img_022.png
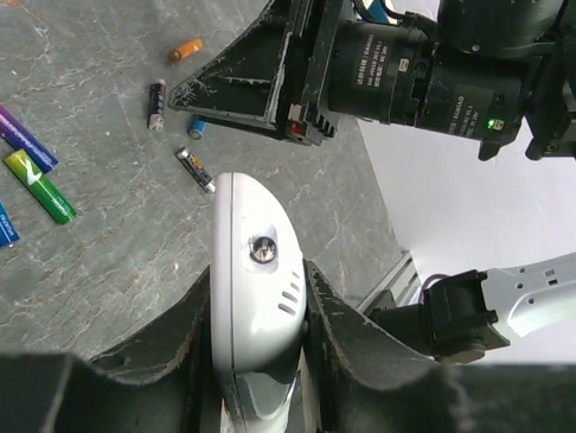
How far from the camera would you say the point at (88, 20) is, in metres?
around 0.302 m
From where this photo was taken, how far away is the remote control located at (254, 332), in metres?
around 0.084 m
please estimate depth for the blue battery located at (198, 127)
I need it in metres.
around 0.366 m
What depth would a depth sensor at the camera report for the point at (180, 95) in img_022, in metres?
around 0.302 m
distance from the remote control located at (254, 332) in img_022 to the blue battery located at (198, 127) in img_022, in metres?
around 0.304 m
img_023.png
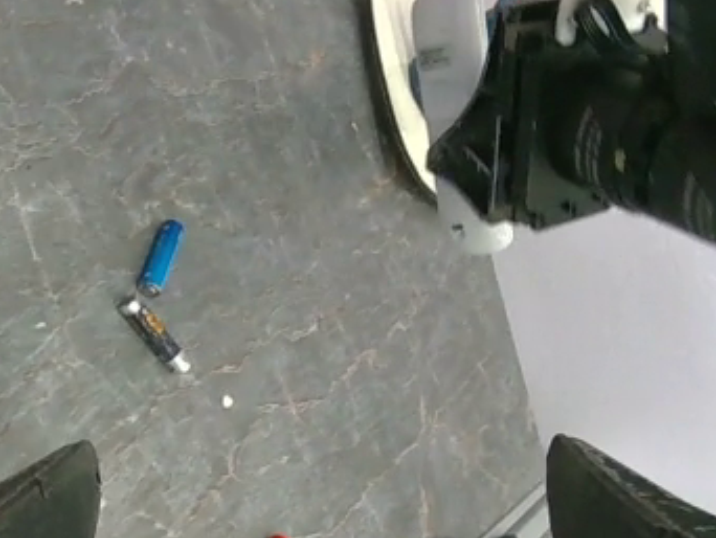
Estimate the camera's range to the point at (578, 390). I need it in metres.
around 0.818 m
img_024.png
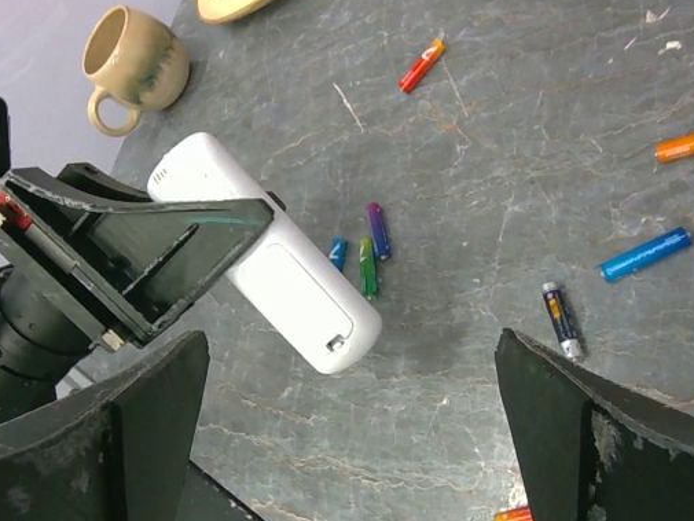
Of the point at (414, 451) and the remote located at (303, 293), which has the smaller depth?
the remote located at (303, 293)
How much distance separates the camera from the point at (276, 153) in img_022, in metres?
around 0.495 m
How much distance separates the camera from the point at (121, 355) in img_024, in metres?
around 0.536 m
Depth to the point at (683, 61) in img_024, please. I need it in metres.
around 0.286 m
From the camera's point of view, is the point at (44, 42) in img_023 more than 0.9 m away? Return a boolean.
false
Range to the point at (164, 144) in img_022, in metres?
around 0.335 m
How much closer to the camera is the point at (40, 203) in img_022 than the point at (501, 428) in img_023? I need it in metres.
0.488 m
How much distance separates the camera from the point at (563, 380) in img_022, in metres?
around 0.035 m
